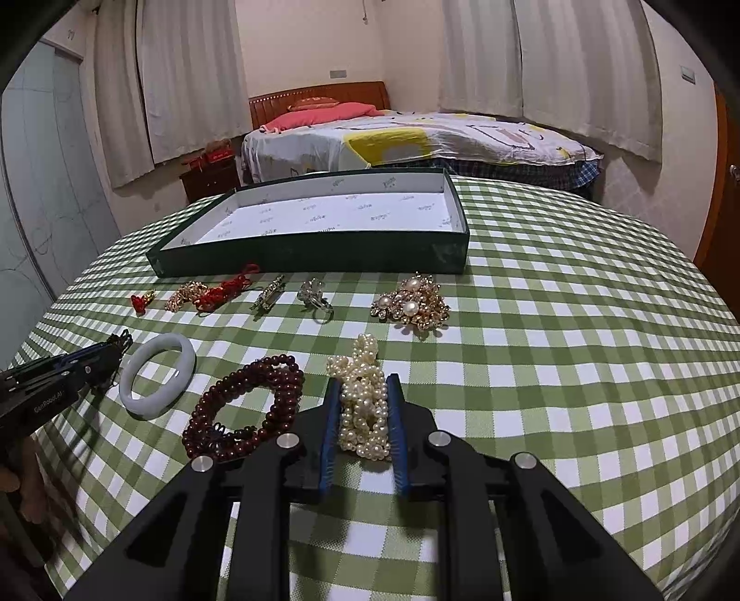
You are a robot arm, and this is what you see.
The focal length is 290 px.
Question: Compute the depth of the surface at (371, 192) in camera coordinates. Round it. Say it as you would aloud.
Answer: Thirty-eight centimetres

Question: Say whether the surface at (297, 212) sits closer to the lens than the surface at (498, 370) does. Yes or no?
Answer: No

Question: the surface at (303, 226) vs the surface at (320, 364), which is further away
Answer: The surface at (303, 226)

Question: If I'm looking through this camera, how far away is the surface at (465, 184)? Round it. Say it as you would aloud.
Answer: Thirty-seven centimetres

